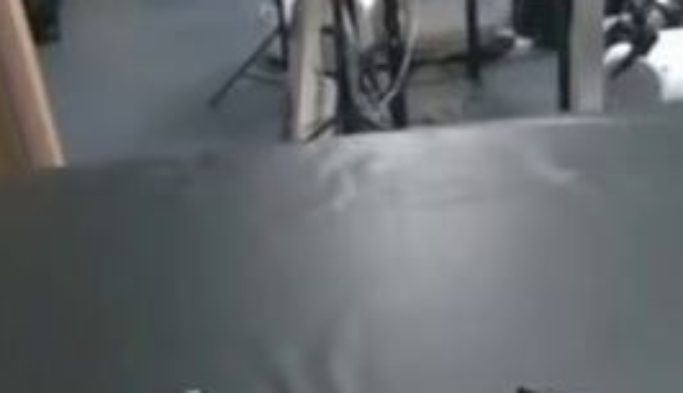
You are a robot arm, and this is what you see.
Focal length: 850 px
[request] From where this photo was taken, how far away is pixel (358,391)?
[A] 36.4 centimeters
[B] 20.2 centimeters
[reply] A
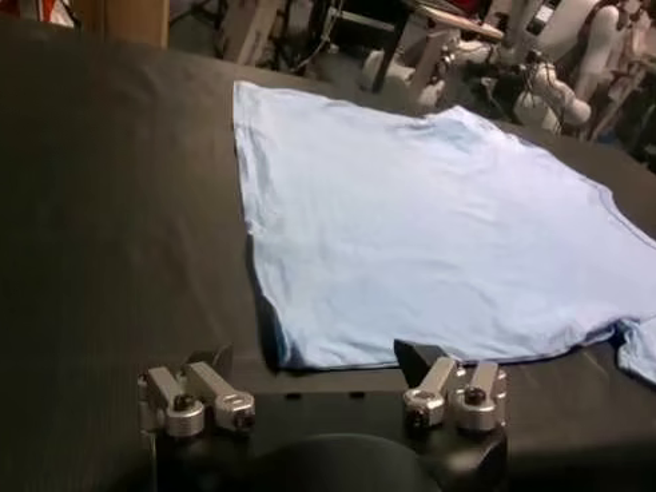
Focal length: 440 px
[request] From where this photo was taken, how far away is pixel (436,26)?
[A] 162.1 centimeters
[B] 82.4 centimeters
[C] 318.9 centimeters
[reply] A
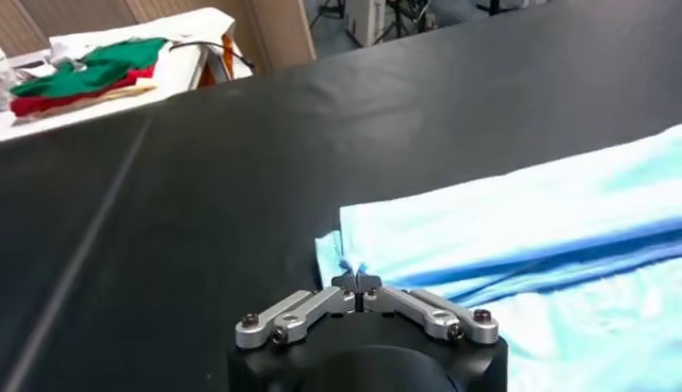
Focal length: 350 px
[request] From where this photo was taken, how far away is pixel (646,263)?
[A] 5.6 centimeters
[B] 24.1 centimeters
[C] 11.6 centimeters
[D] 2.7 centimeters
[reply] B
